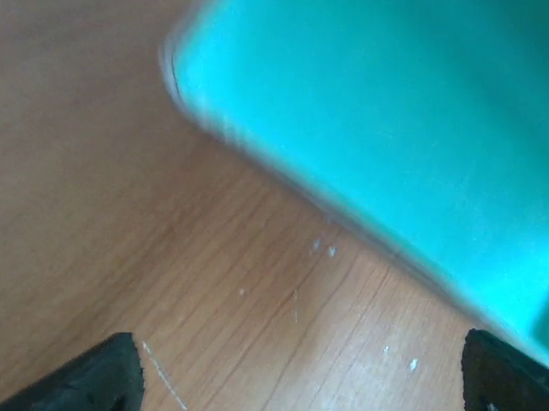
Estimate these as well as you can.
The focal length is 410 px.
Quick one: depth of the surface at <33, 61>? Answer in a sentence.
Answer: The camera is 166 mm from the surface at <33, 61>.
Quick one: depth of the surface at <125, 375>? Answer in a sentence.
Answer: The camera is 92 mm from the surface at <125, 375>.
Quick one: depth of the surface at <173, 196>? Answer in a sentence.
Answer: The camera is 175 mm from the surface at <173, 196>.
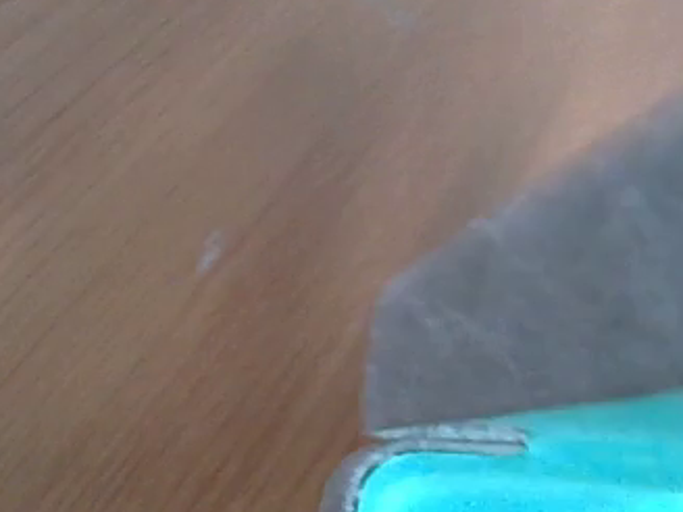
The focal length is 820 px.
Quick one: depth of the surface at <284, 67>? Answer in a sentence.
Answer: The camera is 202 mm from the surface at <284, 67>.
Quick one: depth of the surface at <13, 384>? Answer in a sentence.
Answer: The camera is 143 mm from the surface at <13, 384>.
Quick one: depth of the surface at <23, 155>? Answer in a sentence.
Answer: The camera is 162 mm from the surface at <23, 155>.
